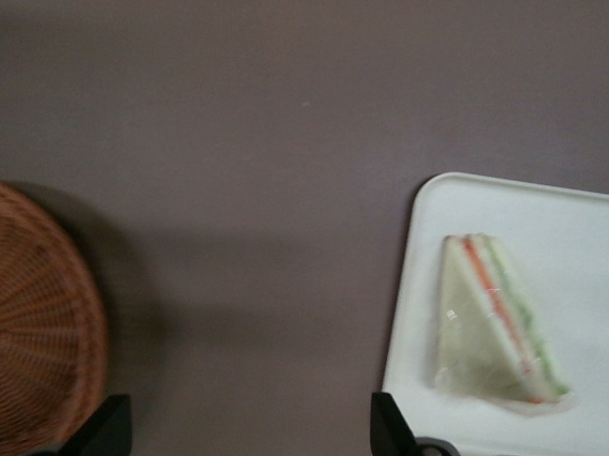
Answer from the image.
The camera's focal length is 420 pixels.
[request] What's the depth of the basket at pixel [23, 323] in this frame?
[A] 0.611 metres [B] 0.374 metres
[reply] [B]
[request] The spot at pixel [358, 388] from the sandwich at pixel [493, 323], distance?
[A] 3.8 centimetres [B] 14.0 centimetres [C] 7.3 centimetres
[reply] [B]
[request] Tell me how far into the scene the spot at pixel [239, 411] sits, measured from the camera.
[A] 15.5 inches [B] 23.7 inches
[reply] [A]
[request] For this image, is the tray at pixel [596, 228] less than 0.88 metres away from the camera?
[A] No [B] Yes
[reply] [B]
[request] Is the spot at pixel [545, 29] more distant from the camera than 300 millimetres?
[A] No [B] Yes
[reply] [B]
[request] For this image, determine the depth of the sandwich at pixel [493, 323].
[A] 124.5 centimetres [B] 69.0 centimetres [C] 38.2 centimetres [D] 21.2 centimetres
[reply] [C]
